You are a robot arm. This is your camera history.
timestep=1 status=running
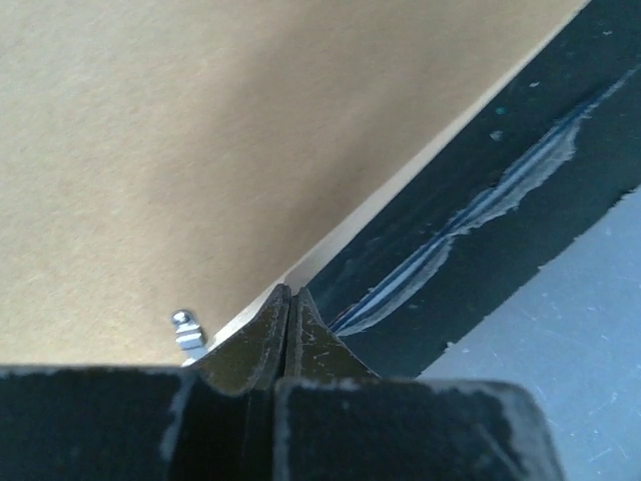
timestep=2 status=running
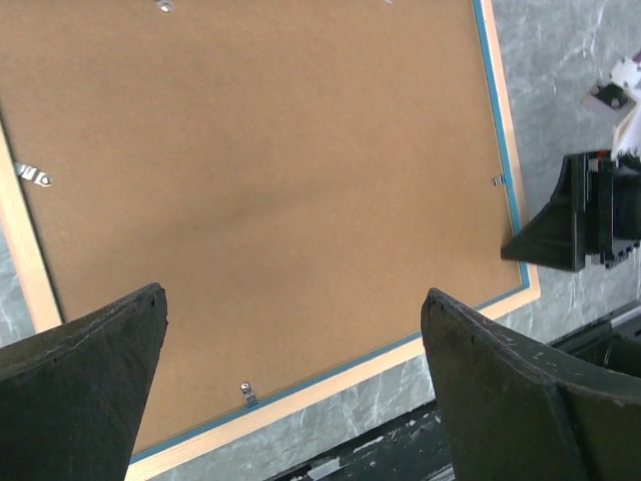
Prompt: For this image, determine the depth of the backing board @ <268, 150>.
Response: 33.1 centimetres

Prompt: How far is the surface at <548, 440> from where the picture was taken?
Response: 7.0 centimetres

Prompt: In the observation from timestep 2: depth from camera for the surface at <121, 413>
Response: 11.1 centimetres

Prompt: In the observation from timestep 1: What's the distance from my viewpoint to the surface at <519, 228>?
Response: 18.8 centimetres

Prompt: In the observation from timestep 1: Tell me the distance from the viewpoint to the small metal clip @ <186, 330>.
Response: 17.7 centimetres

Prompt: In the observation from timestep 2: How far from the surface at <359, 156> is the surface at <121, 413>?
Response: 29.8 centimetres

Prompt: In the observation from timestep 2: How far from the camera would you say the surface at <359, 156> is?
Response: 37.2 centimetres

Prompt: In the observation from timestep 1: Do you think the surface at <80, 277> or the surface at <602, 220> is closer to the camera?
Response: the surface at <80, 277>

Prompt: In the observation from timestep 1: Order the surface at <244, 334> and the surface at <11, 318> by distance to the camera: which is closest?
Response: the surface at <244, 334>

